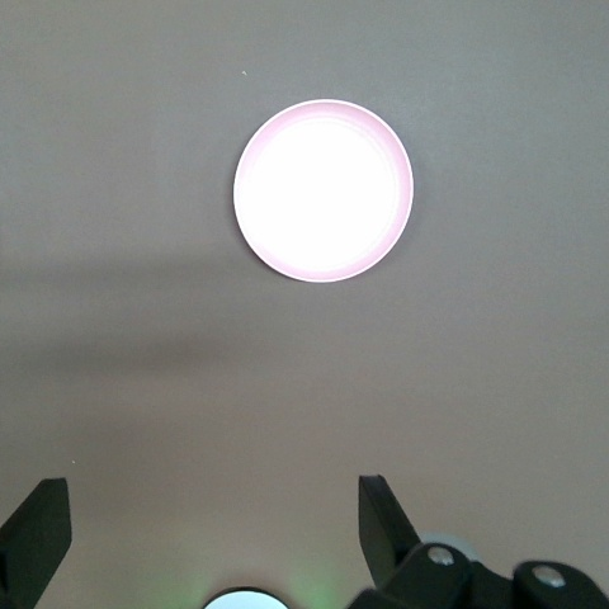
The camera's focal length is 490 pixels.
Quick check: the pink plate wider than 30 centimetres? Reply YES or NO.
NO
